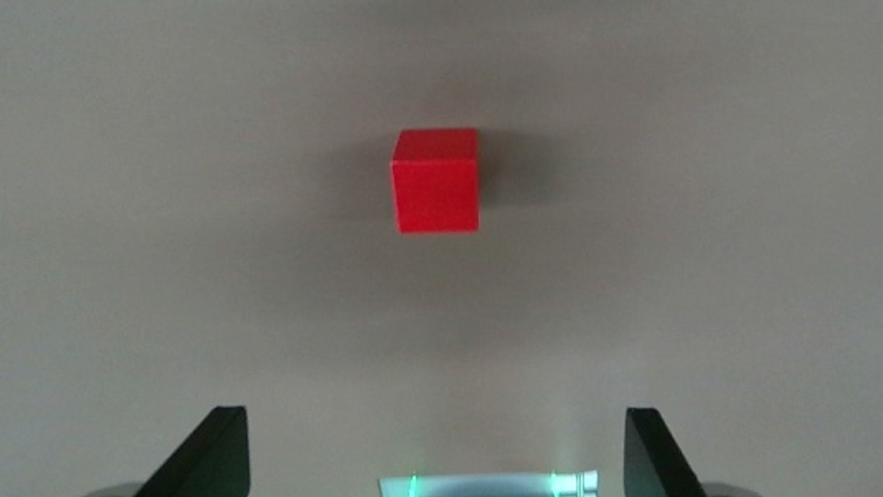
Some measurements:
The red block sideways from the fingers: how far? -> My estimate is 1.6 cm left.
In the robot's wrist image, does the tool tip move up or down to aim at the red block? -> Up from the camera's view.
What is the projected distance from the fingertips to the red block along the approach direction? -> Looks like 21.5 cm.
